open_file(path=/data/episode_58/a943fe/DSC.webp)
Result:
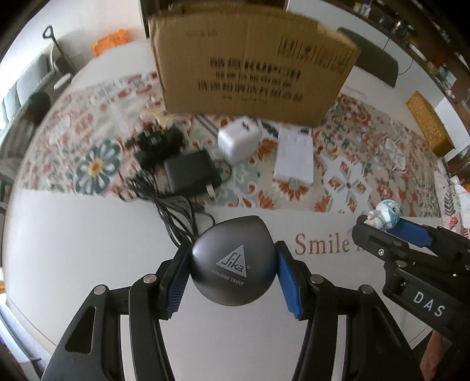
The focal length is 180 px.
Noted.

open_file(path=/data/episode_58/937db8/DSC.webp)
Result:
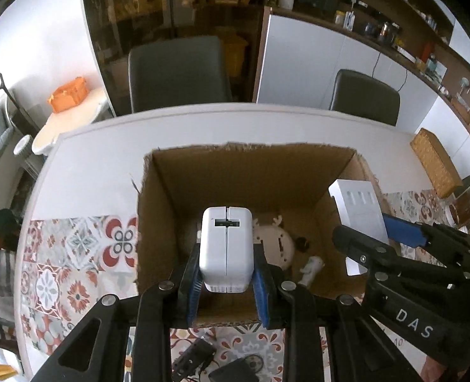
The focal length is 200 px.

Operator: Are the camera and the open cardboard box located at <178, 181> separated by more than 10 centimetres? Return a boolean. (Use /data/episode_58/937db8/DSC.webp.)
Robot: true
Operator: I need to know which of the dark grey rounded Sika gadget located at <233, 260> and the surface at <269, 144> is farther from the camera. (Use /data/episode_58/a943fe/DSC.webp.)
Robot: the surface at <269, 144>
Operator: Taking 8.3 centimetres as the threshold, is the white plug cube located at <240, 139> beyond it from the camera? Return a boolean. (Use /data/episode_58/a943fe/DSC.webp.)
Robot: true
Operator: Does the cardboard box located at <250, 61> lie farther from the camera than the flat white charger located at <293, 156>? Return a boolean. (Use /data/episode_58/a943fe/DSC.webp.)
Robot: false
